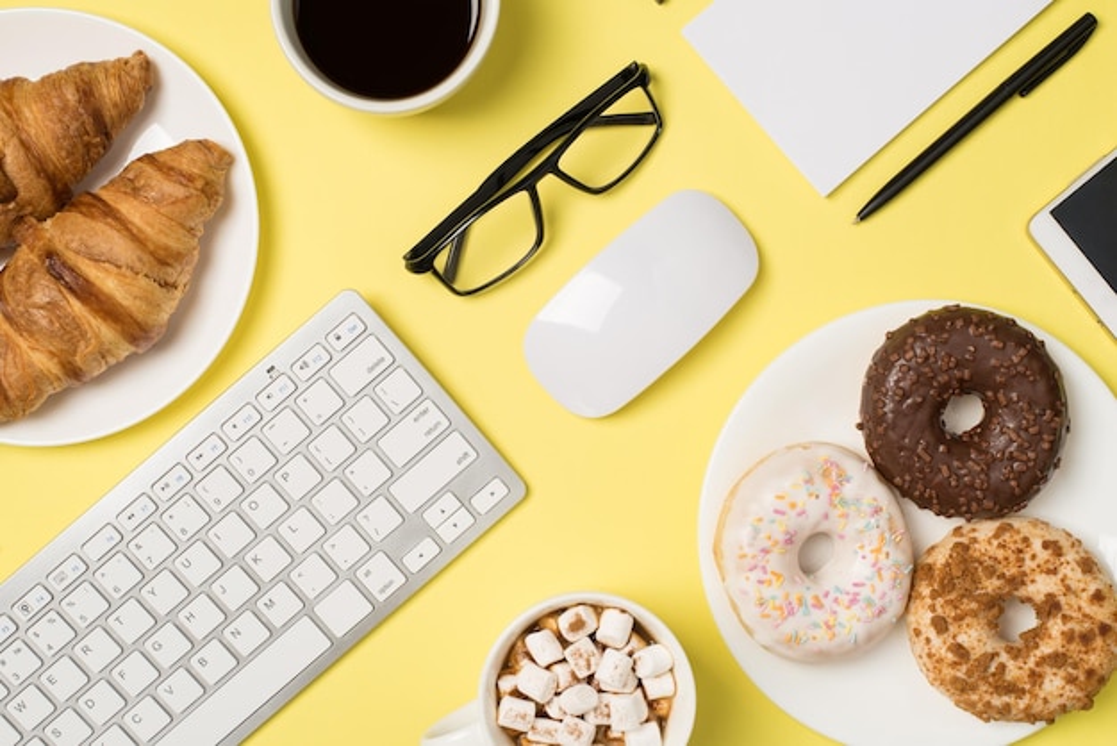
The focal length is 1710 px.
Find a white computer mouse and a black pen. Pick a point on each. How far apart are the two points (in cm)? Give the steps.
White computer mouse: pixel (641, 304), depth ≈ 75.0 cm
Black pen: pixel (989, 107), depth ≈ 76.1 cm
Gap across the image ≈ 17.9 cm
Depth gap = 76.1 − 75.0 = 1.1 cm
Straight-line distance = √(gap across the image² + depth gap²) = √(17.9² + 1.1²) = 17.9 cm
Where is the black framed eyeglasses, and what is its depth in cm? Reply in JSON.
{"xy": [516, 184], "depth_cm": 75.0}
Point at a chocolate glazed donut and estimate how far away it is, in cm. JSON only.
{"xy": [951, 377], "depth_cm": 73.6}
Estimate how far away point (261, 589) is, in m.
0.763
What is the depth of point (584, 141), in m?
0.775
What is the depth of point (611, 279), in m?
0.750
